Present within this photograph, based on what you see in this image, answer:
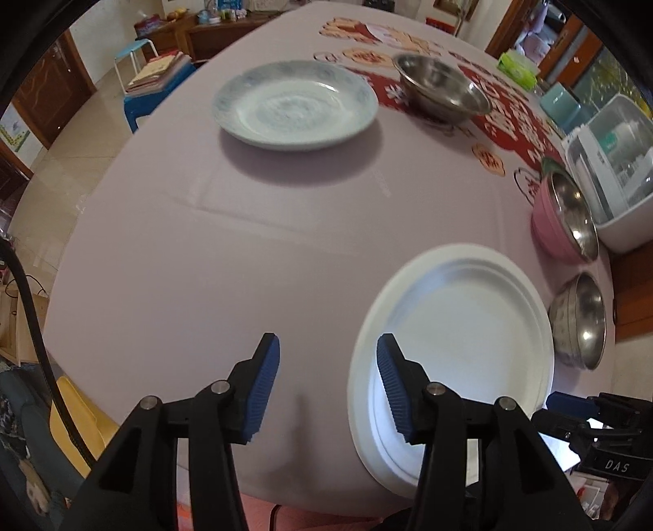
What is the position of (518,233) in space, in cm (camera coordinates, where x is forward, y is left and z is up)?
(23.0, -23.0, 5.2)

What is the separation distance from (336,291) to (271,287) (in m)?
0.049

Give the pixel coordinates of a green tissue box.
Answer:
(518, 68)

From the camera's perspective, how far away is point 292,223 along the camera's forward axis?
201 millimetres

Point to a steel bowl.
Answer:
(580,323)

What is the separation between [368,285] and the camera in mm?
193

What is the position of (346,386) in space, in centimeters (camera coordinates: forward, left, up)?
(17.1, -1.6, -7.9)

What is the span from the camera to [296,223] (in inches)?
7.92

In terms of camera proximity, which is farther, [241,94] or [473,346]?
[241,94]

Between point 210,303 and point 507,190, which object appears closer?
point 210,303

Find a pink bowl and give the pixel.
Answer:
(549, 229)

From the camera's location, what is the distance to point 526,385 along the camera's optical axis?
17.1 centimetres

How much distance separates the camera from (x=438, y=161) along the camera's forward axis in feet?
0.791

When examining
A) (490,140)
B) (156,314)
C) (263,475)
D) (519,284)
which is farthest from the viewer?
(490,140)

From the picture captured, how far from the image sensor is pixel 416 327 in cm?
18.7

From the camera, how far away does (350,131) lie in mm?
220

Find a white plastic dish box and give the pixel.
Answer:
(612, 180)

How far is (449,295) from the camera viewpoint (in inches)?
7.50

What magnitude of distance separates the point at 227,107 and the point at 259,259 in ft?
0.610

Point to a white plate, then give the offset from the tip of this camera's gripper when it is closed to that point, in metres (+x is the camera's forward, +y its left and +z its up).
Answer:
(457, 347), offset (0.054, -0.112, -0.025)

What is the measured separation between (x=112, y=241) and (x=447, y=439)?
0.933ft

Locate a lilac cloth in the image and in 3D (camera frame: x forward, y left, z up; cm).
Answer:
(204, 245), at (18.9, 9.9, 2.6)

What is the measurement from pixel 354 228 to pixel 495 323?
15.6 cm
